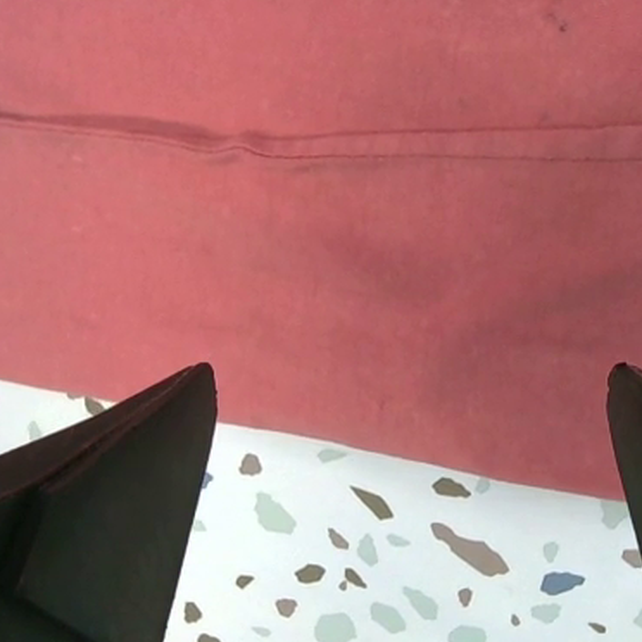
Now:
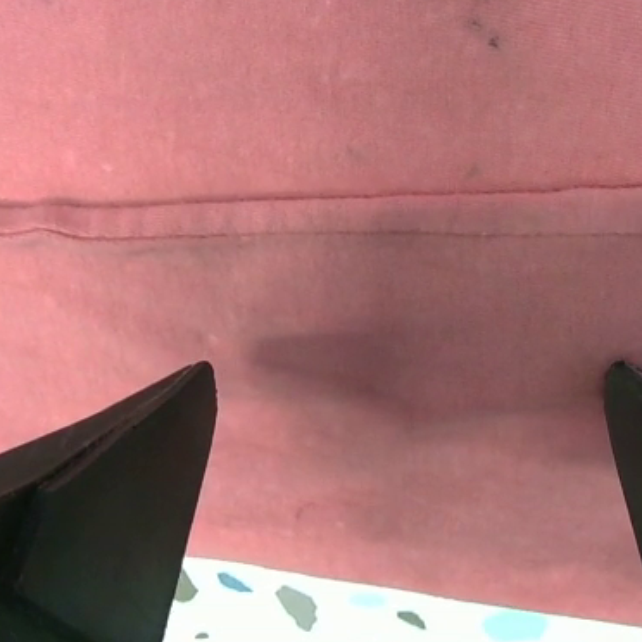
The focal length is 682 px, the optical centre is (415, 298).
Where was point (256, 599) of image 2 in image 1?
out of view
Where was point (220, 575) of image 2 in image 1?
out of view
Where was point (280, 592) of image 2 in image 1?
out of view
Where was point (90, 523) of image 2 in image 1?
on the gripper
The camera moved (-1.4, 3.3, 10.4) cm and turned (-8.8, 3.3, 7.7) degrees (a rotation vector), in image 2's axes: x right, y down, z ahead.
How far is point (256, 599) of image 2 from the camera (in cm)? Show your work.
In image 1: out of view, so can't triangulate
Depth by eye ~ 21.0 cm
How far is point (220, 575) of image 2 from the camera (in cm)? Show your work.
In image 1: out of view, so can't triangulate
Depth by eye ~ 20.8 cm
